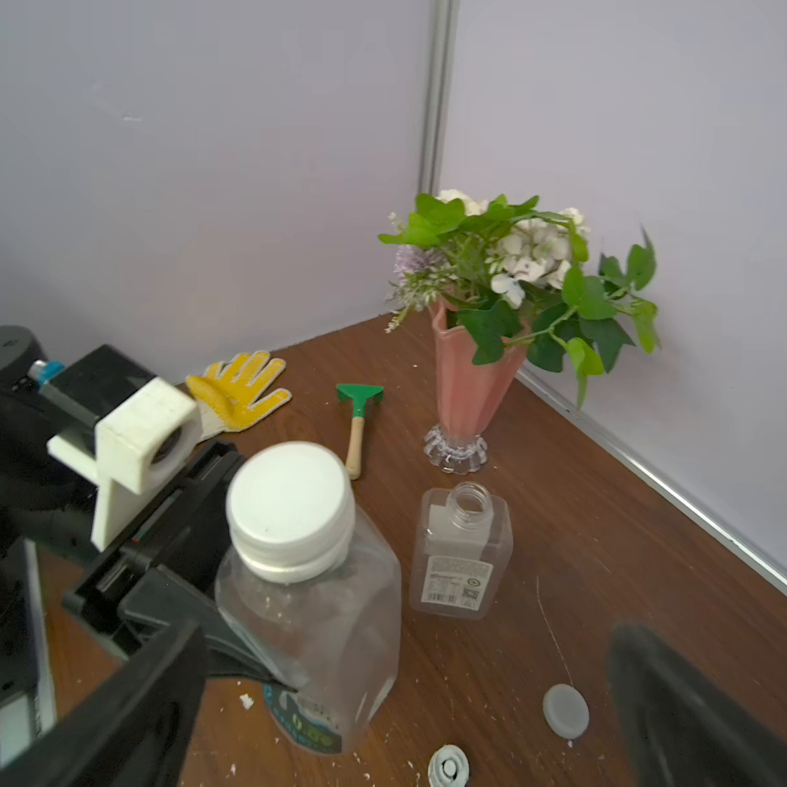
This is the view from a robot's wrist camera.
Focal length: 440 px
**Question:** Suppose the image is rotated so its right edge becomes the top edge. Would the uncapped square bottle at (460, 553) be below or above the white flat-topped cap at (289, 503)?
[a] below [b] above
**Answer:** b

**Question:** Horizontally speaking, is the white flat-topped cap at (289, 503) between the flat cap at (566, 709) and the right edge of the image?
[a] no [b] yes
**Answer:** a

**Question:** Moving straight at a fixed speed, which of the uncapped square bottle at (460, 553) or the white flat-topped cap at (289, 503) would take the camera more seconds to touch?
[a] the uncapped square bottle [b] the white flat-topped cap
**Answer:** a

